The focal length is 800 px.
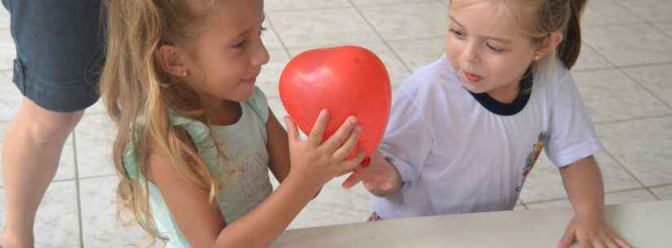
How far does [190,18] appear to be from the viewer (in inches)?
39.9

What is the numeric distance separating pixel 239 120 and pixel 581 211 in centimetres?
50

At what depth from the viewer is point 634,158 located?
2.54 m

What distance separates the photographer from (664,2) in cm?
380

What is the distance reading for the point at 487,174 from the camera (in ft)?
4.23

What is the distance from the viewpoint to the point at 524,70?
4.02ft

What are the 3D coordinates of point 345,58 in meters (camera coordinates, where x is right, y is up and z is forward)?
(0.01, 0.07, 0.90)

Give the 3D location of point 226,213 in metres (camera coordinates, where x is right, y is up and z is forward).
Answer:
(-0.16, -0.13, 1.18)

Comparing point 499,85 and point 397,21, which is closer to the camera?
point 499,85

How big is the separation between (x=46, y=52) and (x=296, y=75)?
696 mm

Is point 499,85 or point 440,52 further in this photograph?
point 440,52

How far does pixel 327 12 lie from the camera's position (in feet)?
11.6

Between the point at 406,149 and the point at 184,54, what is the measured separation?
391mm

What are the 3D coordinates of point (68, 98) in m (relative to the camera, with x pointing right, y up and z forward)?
(-0.50, 0.05, 1.50)

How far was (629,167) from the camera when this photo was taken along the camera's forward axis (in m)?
2.49

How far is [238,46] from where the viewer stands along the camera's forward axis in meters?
1.03

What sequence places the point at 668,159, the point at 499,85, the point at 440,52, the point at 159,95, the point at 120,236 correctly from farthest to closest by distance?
the point at 440,52 > the point at 668,159 > the point at 120,236 > the point at 499,85 > the point at 159,95

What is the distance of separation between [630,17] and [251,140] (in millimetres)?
2910

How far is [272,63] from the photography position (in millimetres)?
2998

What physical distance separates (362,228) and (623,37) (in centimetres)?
268

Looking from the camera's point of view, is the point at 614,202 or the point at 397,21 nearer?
the point at 614,202

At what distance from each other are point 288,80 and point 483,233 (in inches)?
13.2

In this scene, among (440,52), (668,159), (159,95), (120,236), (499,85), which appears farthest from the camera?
(440,52)
